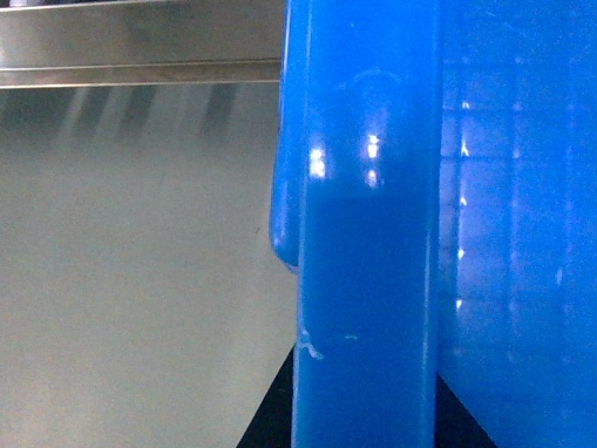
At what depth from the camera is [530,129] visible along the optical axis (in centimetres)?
20.9

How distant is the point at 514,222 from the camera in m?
0.20

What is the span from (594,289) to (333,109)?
0.18 metres

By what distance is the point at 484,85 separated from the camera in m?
0.21

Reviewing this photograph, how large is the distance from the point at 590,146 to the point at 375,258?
0.621ft

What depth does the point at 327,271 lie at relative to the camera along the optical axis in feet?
0.20

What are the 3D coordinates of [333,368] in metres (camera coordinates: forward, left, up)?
(0.059, -0.004, -0.018)

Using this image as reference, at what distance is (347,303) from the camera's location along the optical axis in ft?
0.20

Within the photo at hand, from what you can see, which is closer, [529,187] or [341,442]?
[341,442]

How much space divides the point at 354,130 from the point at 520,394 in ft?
0.56

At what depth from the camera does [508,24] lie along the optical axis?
0.22 m

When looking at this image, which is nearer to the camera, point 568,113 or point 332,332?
point 332,332

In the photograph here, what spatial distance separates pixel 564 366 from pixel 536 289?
0.03 metres

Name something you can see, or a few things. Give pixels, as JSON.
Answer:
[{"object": "metal shelf rail", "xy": [94, 34]}]

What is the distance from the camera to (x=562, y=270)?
7.81 inches

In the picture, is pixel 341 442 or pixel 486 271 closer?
pixel 341 442

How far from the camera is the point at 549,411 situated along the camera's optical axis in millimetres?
186

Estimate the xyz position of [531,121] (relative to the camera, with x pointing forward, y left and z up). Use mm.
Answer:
(209, -103, 45)
